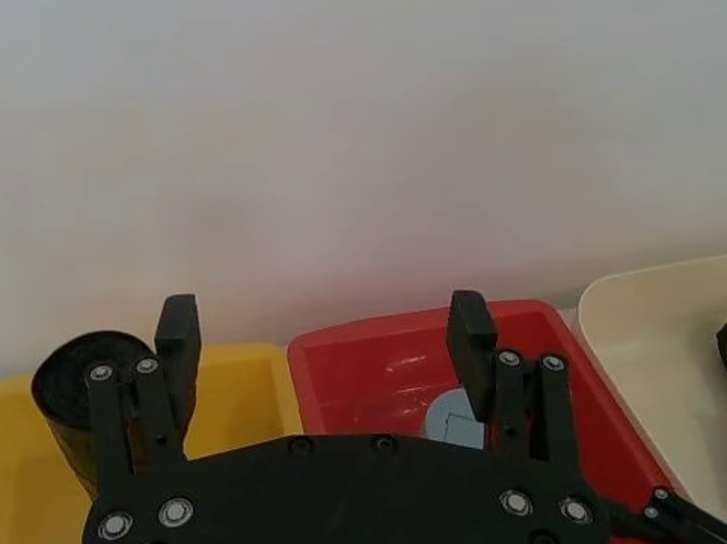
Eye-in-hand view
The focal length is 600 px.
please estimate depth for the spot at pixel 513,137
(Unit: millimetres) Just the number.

376

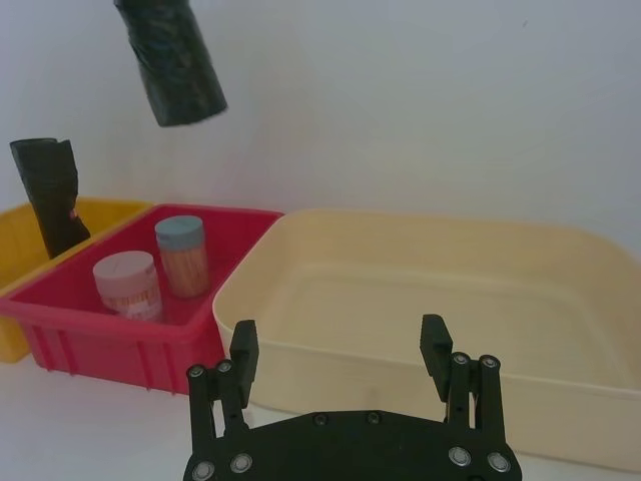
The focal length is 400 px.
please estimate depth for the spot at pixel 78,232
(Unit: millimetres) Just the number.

449

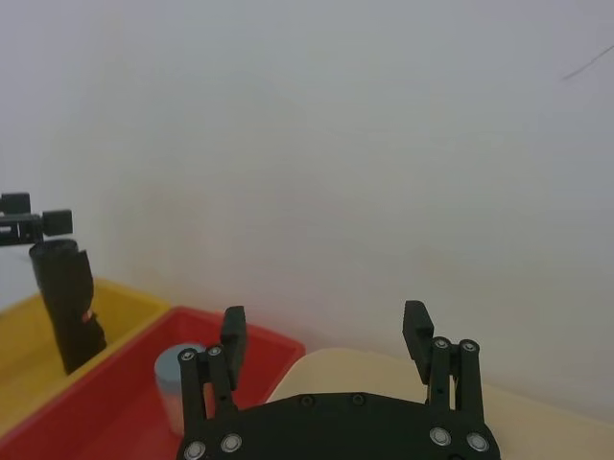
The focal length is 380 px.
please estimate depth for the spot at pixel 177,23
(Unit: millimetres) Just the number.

377

